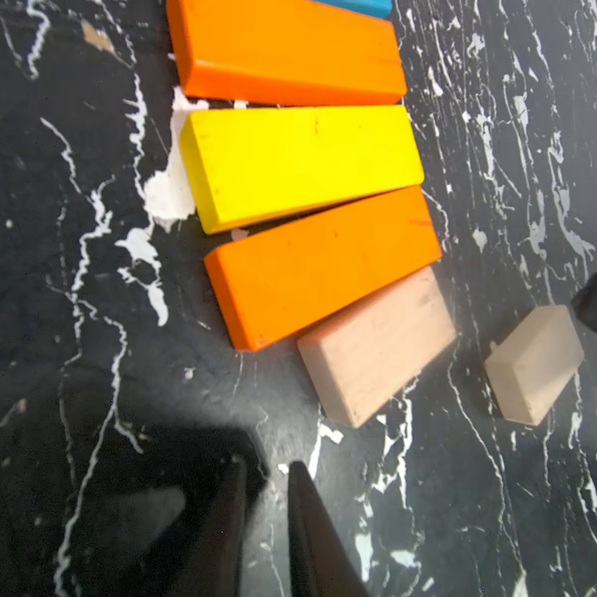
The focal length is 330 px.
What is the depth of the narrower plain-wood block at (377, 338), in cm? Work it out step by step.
Physical size: about 3.0 cm
Opposite edges: (357, 302), (403, 385)
Size in pixels = sqrt((403 - 357)^2 + (385 - 302)^2) = 95 px
Distance from the camera = focal length * physical size / size in pixels = 330 * 3.0 / 95 = 10.4 cm
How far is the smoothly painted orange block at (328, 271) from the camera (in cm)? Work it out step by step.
Physical size: about 2.8 cm
Opposite edges: (309, 216), (341, 308)
Size in pixels = sqrt((341 - 309)^2 + (308 - 216)^2) = 97 px
Distance from the camera = focal length * physical size / size in pixels = 330 * 2.8 / 97 = 9.5 cm
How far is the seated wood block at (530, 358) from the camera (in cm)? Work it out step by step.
Physical size: about 3.5 cm
Opposite edges: (504, 341), (567, 383)
Size in pixels = sqrt((567 - 504)^2 + (383 - 341)^2) = 76 px
Distance from the camera = focal length * physical size / size in pixels = 330 * 3.5 / 76 = 15.2 cm
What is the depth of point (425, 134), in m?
0.159
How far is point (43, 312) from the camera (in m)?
0.082
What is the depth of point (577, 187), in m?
0.228
